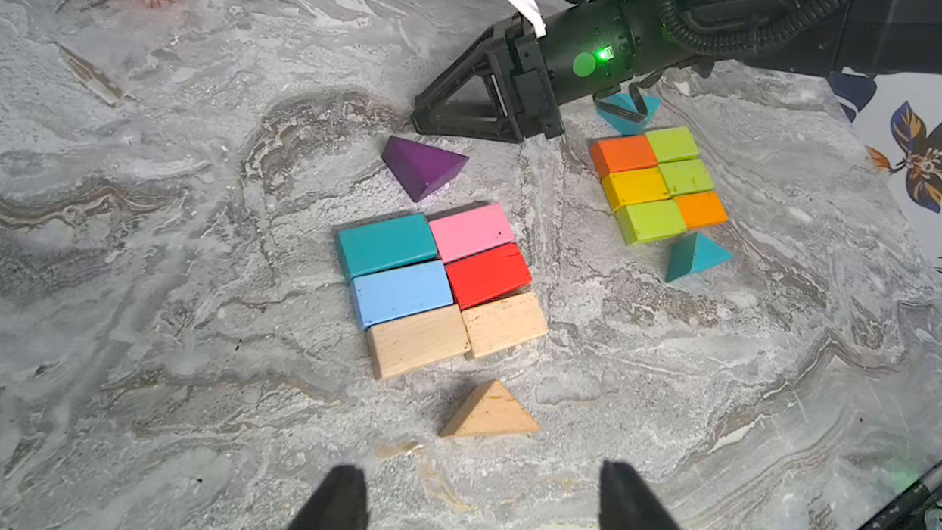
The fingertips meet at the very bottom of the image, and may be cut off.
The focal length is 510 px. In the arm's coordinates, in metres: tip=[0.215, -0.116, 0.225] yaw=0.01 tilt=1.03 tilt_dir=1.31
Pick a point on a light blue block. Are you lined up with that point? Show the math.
Light blue block: at (393, 294)
Going straight down, the gripper lands at: (321, 499)
Error right in the picture: about 0.025 m
Error up in the picture: about 0.105 m
Picture right, in the arm's axes = (cos(yaw), sin(yaw)) = (cos(0.01), sin(0.01)) = (1.000, 0.010)
Picture up, in the arm's axes = (-sin(yaw), cos(yaw)) = (-0.010, 1.000)
Move = error right * picture right + error up * picture up = 0.025 * (1.000, 0.010) + 0.105 * (-0.010, 1.000) = (0.024, 0.105) m
Goal = tip + move = (0.215, -0.116) + (0.024, 0.105) = (0.239, -0.011) m
Distance to move = sqrt(0.024^2 + 0.105^2) = 0.108 m
Lined up (within 0.02 m)? 0.108 >= 0.02, so no
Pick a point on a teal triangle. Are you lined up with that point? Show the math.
Teal triangle: at (701, 254)
Going straight down, the gripper lands at: (321, 499)
Error right in the picture: about 0.277 m
Error up in the picture: about 0.167 m
Picture right, in the arm's axes = (cos(yaw), sin(yaw)) = (cos(0.01), sin(0.01)) = (1.000, 0.010)
Picture up, in the arm's axes = (-sin(yaw), cos(yaw)) = (-0.010, 1.000)
Move = error right * picture right + error up * picture up = 0.277 * (1.000, 0.010) + 0.167 * (-0.010, 1.000) = (0.275, 0.170) m
Goal = tip + move = (0.215, -0.116) + (0.275, 0.170) = (0.490, 0.054) m
Distance to move = sqrt(0.275^2 + 0.170^2) = 0.323 m
Lined up (within 0.02 m)? 0.323 >= 0.02, so no
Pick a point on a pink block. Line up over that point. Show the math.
Pink block: at (474, 232)
Going straight down, the gripper lands at: (321, 499)
Error right in the picture: about 0.079 m
Error up in the picture: about 0.154 m
Picture right, in the arm's axes = (cos(yaw), sin(yaw)) = (cos(0.01), sin(0.01)) = (1.000, 0.010)
Picture up, in the arm's axes = (-sin(yaw), cos(yaw)) = (-0.010, 1.000)
Move = error right * picture right + error up * picture up = 0.079 * (1.000, 0.010) + 0.154 * (-0.010, 1.000) = (0.077, 0.155) m
Goal = tip + move = (0.215, -0.116) + (0.077, 0.155) = (0.292, 0.039) m
Distance to move = sqrt(0.077^2 + 0.155^2) = 0.173 m
Lined up before the move (within 0.02 m)? 0.173 >= 0.02, so no
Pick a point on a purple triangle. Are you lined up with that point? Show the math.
Purple triangle: at (423, 165)
Going straight down, the gripper lands at: (321, 499)
Error right in the picture: about 0.039 m
Error up in the picture: about 0.197 m
Picture right, in the arm's axes = (cos(yaw), sin(yaw)) = (cos(0.01), sin(0.01)) = (1.000, 0.010)
Picture up, in the arm's axes = (-sin(yaw), cos(yaw)) = (-0.010, 1.000)
Move = error right * picture right + error up * picture up = 0.039 * (1.000, 0.010) + 0.197 * (-0.010, 1.000) = (0.037, 0.197) m
Goal = tip + move = (0.215, -0.116) + (0.037, 0.197) = (0.252, 0.081) m
Distance to move = sqrt(0.037^2 + 0.197^2) = 0.200 m
Lined up (within 0.02 m)? 0.200 >= 0.02, so no
